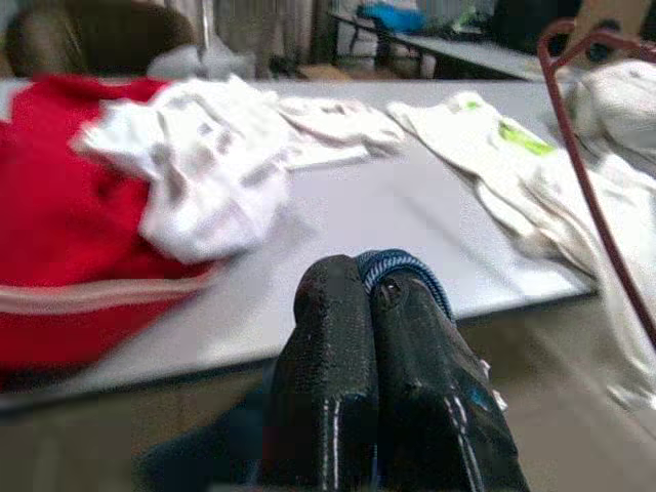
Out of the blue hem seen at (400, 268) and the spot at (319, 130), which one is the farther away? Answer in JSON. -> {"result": "spot at (319, 130)"}
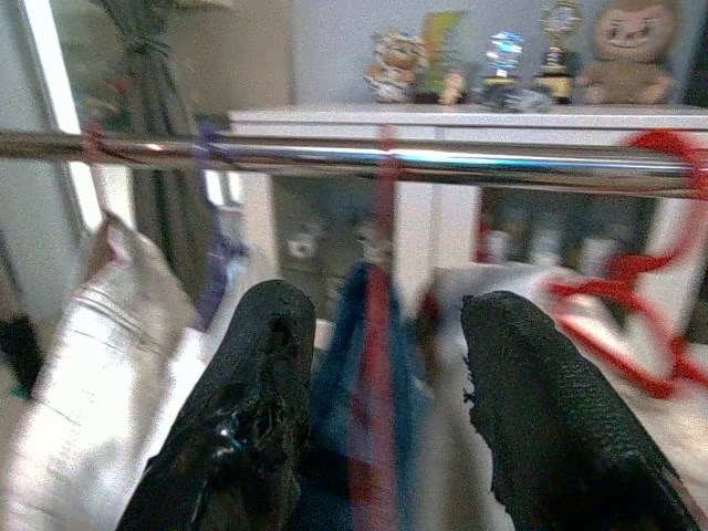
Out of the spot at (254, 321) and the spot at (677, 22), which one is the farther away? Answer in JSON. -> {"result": "spot at (677, 22)"}
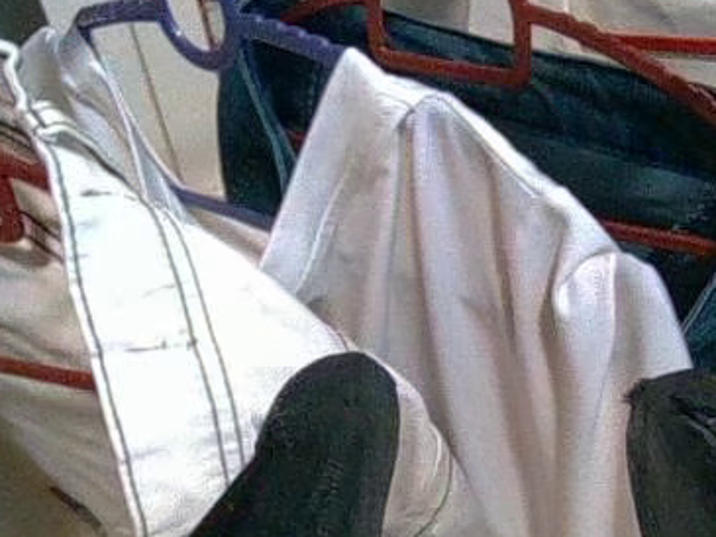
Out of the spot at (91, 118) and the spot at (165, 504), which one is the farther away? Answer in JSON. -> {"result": "spot at (91, 118)"}
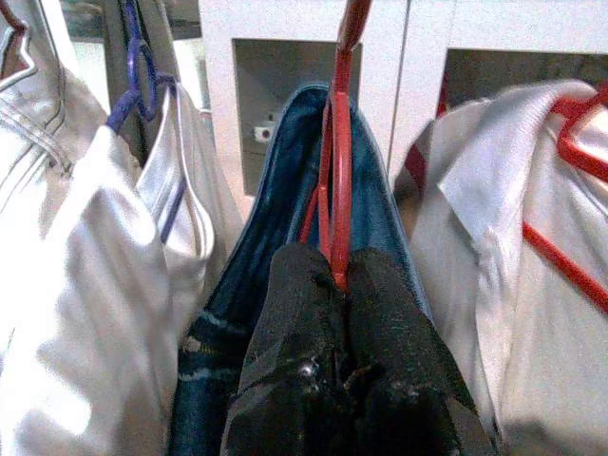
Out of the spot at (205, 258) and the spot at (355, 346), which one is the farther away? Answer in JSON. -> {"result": "spot at (205, 258)"}
